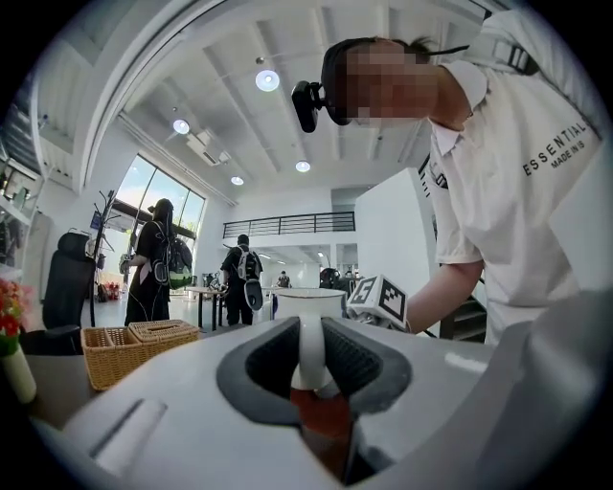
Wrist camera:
camera distance difference pixel (384, 304) vs pixel (234, 339) (centimetres) ... 11.9
camera distance difference pixel (392, 298) vs pixel (338, 342) (centimetres) ... 11.8
Euclidean pixel (341, 339)–pixel (285, 333) (centimetres) ... 3.5
pixel (372, 334) distance to camera (centimetres) ... 7.1
camera range to pixel (285, 333) (centimetres) ... 8.3
